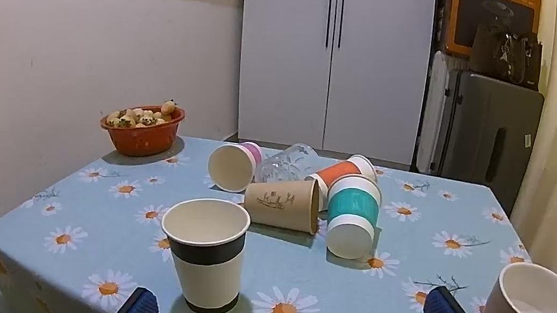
Would the beige mug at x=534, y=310 need a longer hook than the teal-banded cup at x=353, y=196 to pull it in to the camera?
No

If the picture were rotated 90 degrees to the right, would the teal-banded cup sit below or above the beige mug?
Above

Suppose someone stood far beyond both objects, looking straight back toward the camera. Which would be nearer to them, the beige mug or the teal-banded cup?
The teal-banded cup

Suppose a straight sweep across the picture passes the beige mug and then the teal-banded cup. Does it end on the right or left side?
Left

Suppose you tipped the photo onto its side so its top edge faced right. Which of the beige mug or the teal-banded cup would sit nearer the left edge?
The beige mug

